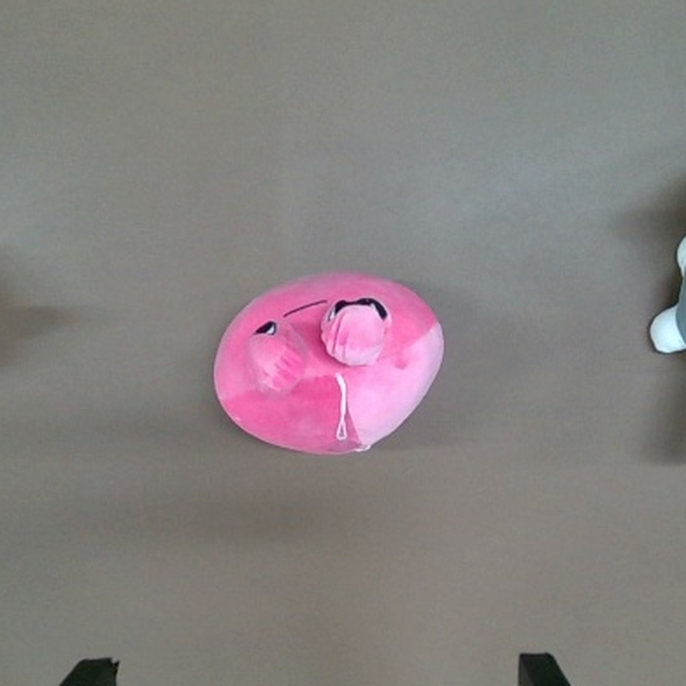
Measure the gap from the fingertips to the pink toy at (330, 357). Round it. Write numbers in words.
thirteen inches
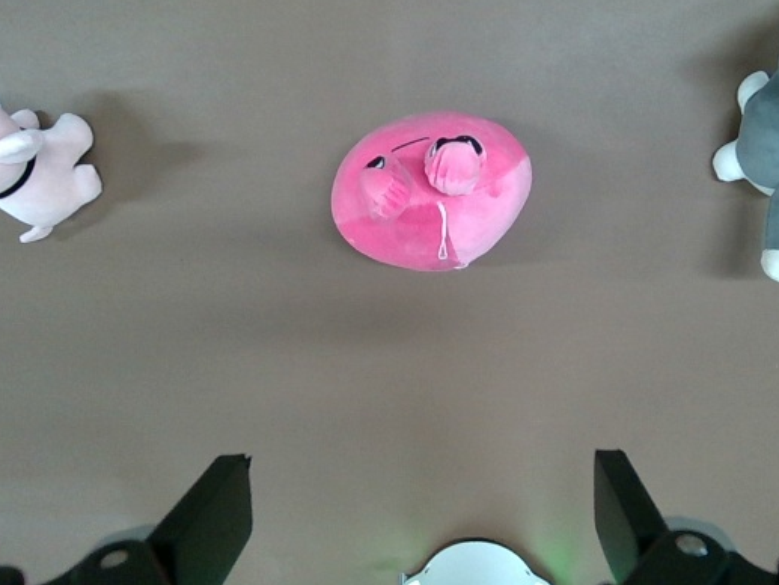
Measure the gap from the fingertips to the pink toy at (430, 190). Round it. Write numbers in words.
thirteen inches
